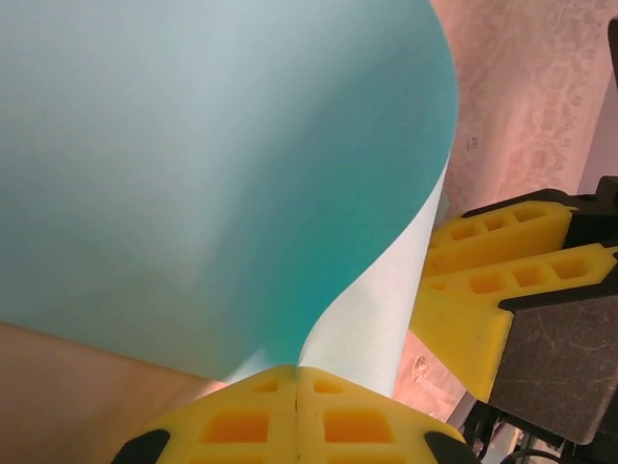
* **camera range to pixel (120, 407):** 8 cm.
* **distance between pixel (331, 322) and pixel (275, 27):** 6 cm.
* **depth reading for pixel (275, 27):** 8 cm.
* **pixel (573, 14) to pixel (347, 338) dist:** 28 cm.
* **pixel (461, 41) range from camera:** 15 cm.
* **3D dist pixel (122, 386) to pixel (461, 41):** 15 cm.
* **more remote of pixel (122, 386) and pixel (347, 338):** Pixel (347, 338).
